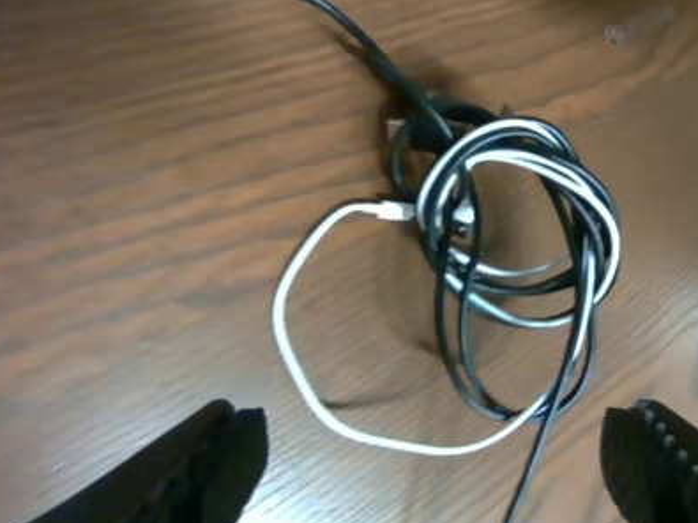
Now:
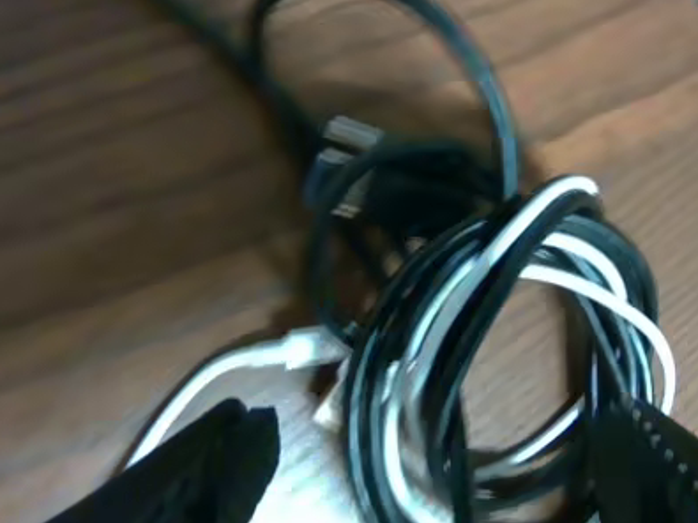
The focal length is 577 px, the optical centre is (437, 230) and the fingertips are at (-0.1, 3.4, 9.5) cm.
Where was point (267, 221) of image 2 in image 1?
[364, 142]
